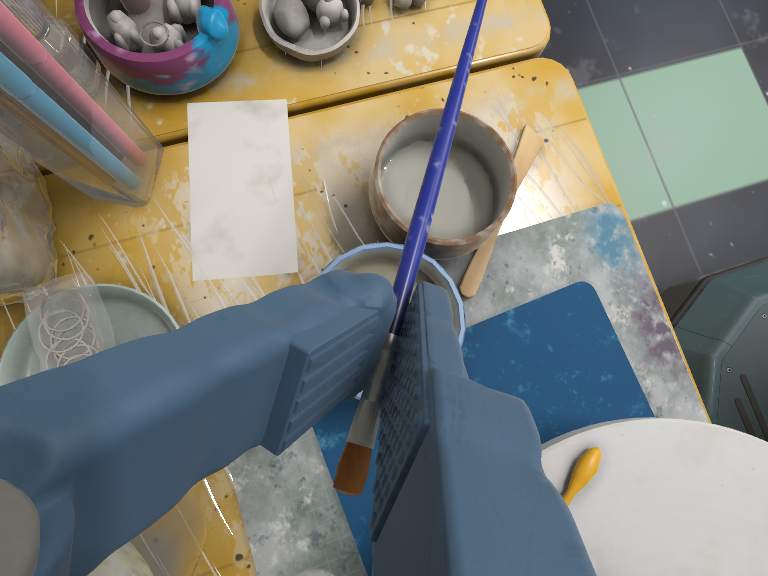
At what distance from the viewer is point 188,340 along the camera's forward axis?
76 millimetres

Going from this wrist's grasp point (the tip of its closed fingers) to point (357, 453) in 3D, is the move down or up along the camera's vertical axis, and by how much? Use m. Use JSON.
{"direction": "down", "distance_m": 0.034}

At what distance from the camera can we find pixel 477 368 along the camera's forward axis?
0.289m

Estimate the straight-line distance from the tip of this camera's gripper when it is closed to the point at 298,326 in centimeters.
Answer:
5.6

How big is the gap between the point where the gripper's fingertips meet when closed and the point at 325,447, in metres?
0.159

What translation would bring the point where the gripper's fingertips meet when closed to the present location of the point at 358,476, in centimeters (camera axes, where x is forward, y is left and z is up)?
(-2.3, 1.2, -3.9)

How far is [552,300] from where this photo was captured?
0.300m

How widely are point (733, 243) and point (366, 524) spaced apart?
975mm

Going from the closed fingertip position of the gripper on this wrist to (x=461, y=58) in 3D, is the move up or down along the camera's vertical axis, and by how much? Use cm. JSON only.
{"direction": "up", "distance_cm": 9.6}

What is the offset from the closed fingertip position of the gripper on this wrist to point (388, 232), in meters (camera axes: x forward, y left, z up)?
(0.120, 0.002, 0.044)

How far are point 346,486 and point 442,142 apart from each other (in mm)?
112

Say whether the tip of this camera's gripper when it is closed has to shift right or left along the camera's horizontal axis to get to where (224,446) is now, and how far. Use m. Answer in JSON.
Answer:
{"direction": "left", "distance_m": 0.035}

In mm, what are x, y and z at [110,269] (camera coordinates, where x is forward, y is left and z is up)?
(282, 170, 12)

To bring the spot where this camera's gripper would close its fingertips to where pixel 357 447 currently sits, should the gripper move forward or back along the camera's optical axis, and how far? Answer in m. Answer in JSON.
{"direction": "back", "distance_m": 0.021}

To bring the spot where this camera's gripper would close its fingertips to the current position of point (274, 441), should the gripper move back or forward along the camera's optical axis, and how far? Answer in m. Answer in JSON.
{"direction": "back", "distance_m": 0.049}

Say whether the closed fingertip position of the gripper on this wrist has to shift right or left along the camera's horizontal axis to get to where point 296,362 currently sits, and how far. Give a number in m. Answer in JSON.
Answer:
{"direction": "left", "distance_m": 0.022}

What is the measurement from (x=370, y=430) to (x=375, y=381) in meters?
0.013

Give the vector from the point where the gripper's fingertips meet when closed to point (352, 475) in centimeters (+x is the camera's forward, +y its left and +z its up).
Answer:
(-2.4, 1.3, -3.9)

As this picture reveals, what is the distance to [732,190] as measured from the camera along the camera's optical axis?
3.021 feet

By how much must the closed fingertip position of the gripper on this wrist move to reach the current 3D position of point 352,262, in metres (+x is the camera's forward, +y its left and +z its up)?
(0.109, 0.022, 0.025)
